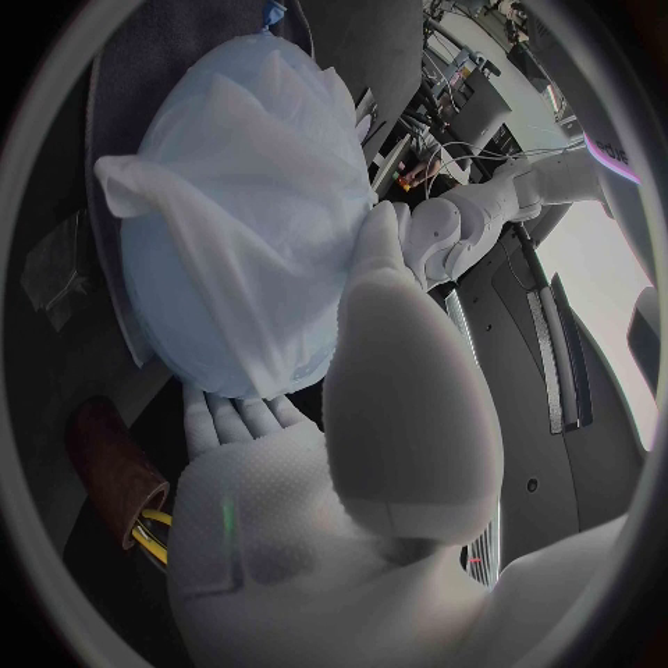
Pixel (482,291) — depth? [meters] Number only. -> 1.912
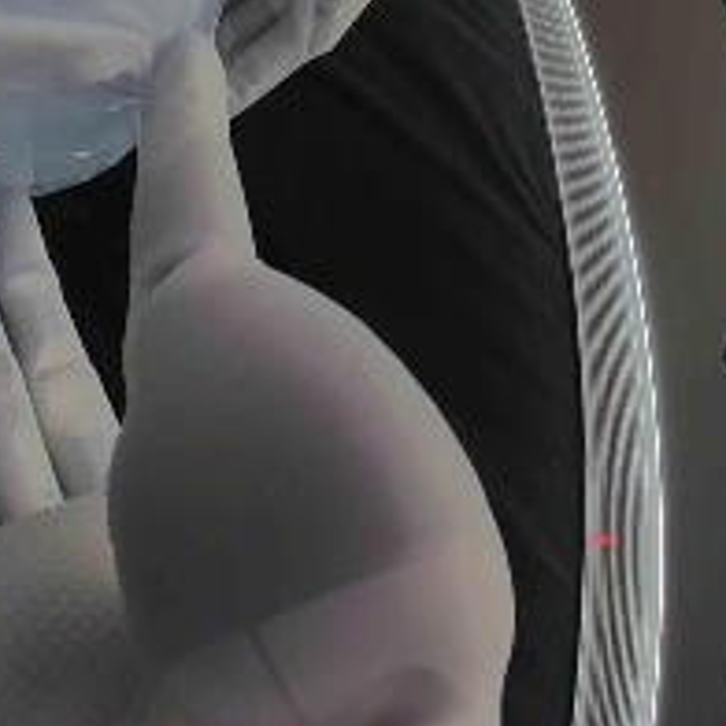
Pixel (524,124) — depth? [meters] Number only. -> 1.672
